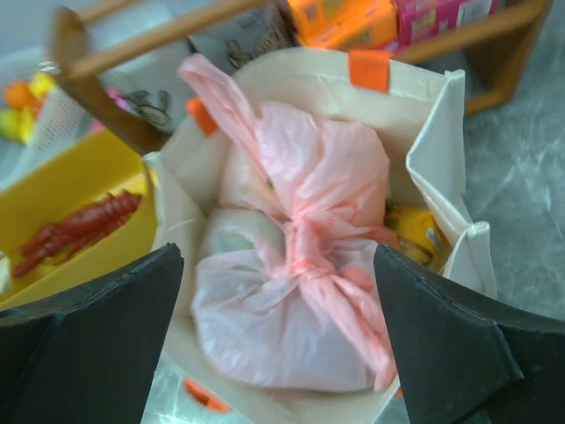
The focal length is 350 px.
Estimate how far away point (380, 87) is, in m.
0.290
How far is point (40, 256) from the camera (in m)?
0.548
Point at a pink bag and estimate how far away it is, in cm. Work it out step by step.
Pixel: (324, 167)
Edge pixels: (285, 105), (301, 388)
Apparent size = √((301 − 285)² + (388 − 105)²) = 283 px
Real size ≈ 23.6 cm
Distance = focal length × real size ÷ apparent size = 350 × 23.6 ÷ 283 = 29.2 cm
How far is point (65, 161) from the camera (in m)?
0.570
